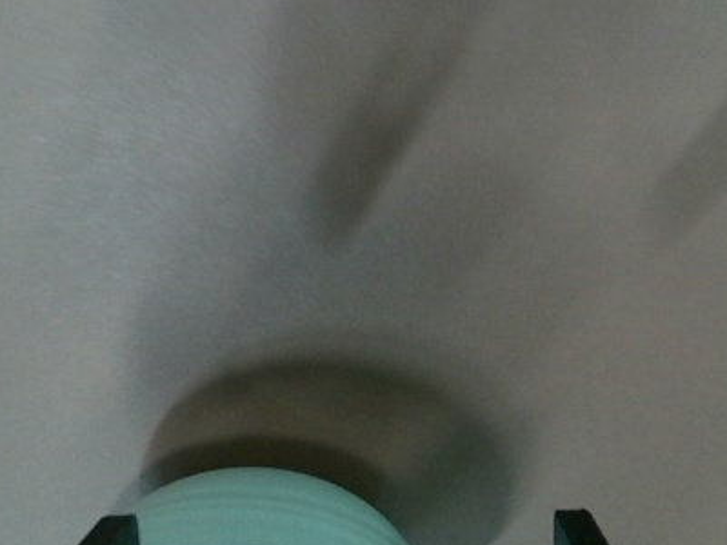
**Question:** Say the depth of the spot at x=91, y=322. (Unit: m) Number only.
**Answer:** 0.222

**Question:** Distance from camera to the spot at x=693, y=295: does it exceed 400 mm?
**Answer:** Nope

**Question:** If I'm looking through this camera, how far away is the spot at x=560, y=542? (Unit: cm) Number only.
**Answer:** 14.0

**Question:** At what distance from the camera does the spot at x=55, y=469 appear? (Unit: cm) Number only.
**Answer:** 25.9

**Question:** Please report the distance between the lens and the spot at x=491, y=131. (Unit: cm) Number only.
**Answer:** 18.2

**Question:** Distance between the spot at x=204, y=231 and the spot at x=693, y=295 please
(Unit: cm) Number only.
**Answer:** 14.6

